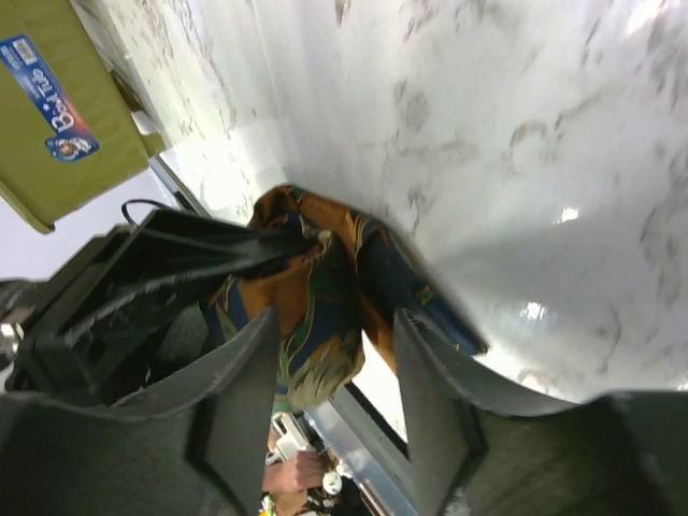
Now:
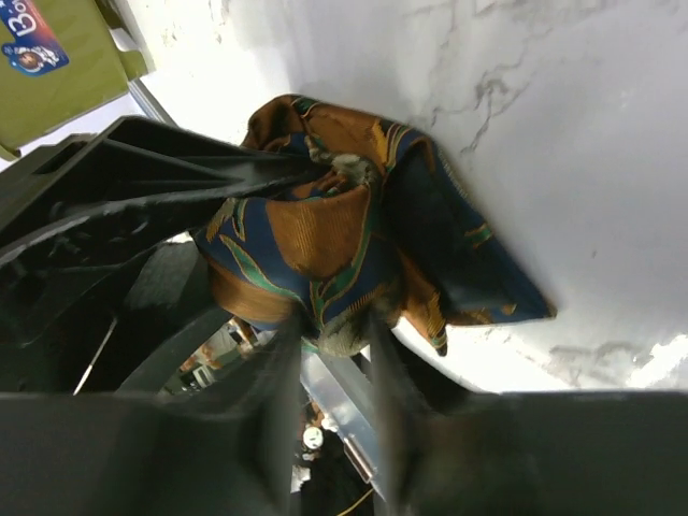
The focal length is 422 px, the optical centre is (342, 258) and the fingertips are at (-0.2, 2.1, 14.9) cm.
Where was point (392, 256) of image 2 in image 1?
[354, 314]
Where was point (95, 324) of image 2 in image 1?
[139, 376]
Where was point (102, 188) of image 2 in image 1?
[140, 267]
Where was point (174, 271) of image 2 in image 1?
[196, 329]
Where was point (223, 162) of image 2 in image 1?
[234, 240]
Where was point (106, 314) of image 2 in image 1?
[144, 366]
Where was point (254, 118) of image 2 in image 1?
[258, 203]
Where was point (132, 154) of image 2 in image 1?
[164, 240]
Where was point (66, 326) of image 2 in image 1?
[118, 376]
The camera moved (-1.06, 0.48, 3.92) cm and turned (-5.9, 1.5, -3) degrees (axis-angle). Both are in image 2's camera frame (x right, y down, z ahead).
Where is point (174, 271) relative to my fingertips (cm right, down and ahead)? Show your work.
In image 1: (196, 329)
Lens distortion: small
With the camera's turn undone = (196, 329) rotated by (5.9, -1.5, 3) degrees = (183, 277)
Disparity in x = 183 - 174 = 9 px, too small to triangulate
Depth by eye ≈ 17.8 cm
Right of the camera = (x - centre x) · depth / focal length = (174 - 342) · 17.8 / 422 = -7.1 cm
Down from the camera = (y - centre y) · depth / focal length = (271 - 258) · 17.8 / 422 = 0.5 cm
Offset = (right, down, depth) - fingertips = (-7.1, 0.5, 17.8) - (-0.2, 2.1, 14.9) = (-6.9, -1.6, 2.9) cm
Between the fingers? no
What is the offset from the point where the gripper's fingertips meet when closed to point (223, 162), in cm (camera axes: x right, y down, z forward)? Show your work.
In image 1: (234, 240)
Lens distortion: small
With the camera's turn undone = (234, 240) rotated by (5.9, -1.5, 3) degrees = (223, 190)
Disparity in y = 190 - 162 = 28 px
Pixels from centre = 190 - 258 = -68 px
Depth = (focal length · move down - pixels from centre · move ahead) / disparity = (422 · 0.48 - (-68) · 3.92) / 28 = (202.56 - (-266.56)) / 28 = 469.12 / 28 = 16.8 cm
Right of the camera = (x - centre x) · depth / focal length = (223 - 342) · 16.8 / 422 = -4.7 cm
Down from the camera = (y - centre y) · depth / focal length = (162 - 258) · 16.8 / 422 = -3.8 cm
Offset = (right, down, depth) - fingertips = (-4.7, -3.8, 16.8) - (-0.2, 2.1, 14.9) = (-4.5, -5.9, 1.9) cm
Between the fingers? no
